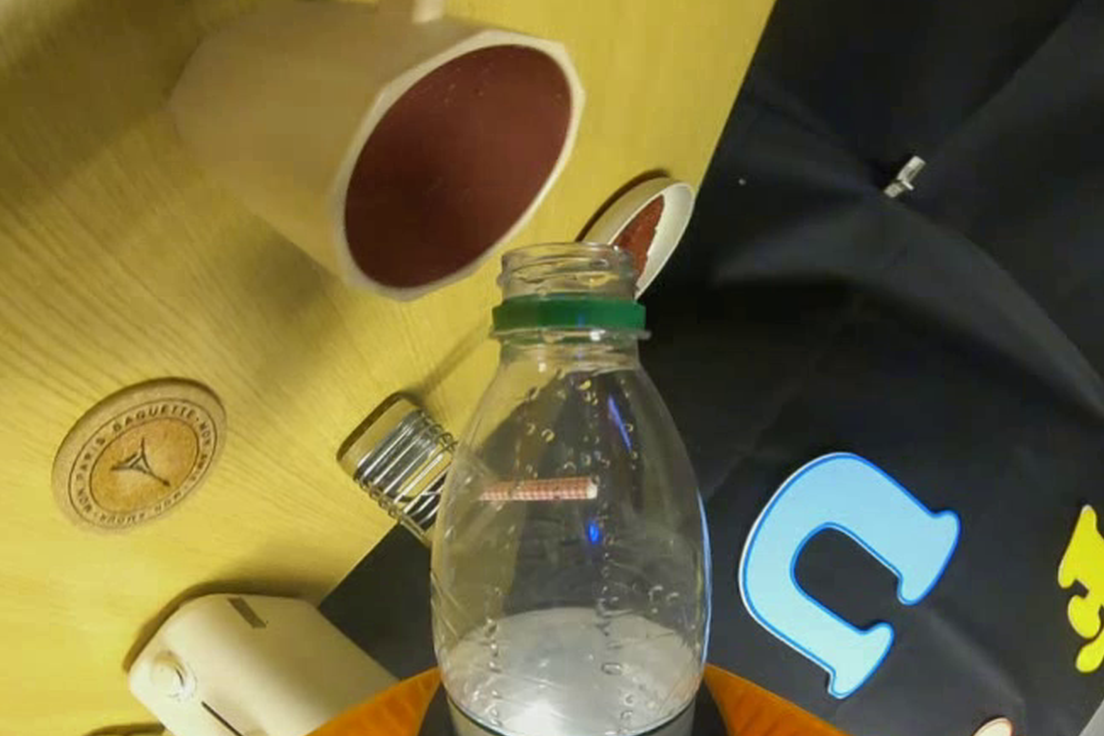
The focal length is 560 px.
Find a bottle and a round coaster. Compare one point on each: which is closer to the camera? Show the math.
Bottle: pixel (572, 555), depth ≈ 9.6 cm
Round coaster: pixel (139, 453), depth ≈ 19.9 cm
Comparison: 9.6 < 19.9
Closer: bottle
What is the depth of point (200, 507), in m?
0.266
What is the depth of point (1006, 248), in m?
0.745
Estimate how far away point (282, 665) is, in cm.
28.9
